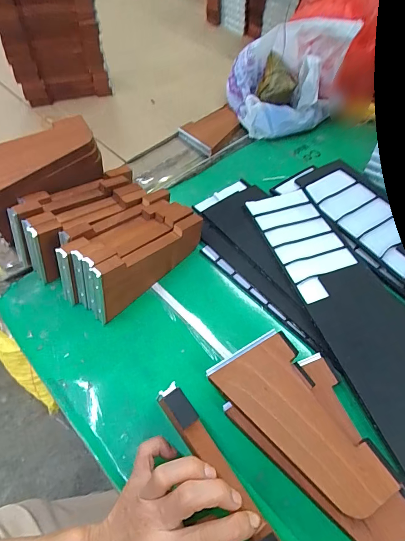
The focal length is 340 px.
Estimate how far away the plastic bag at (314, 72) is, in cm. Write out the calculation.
Edges: (361, 22), (251, 137)
Actual span ~ 27.1 cm
Span in pixels = sqrt((361 - 251)**2 + (137 - 22)**2) = 159 px
Depth = focal length * actual span / span in pixels = 340 * 27.1 / 159 = 57.9 cm
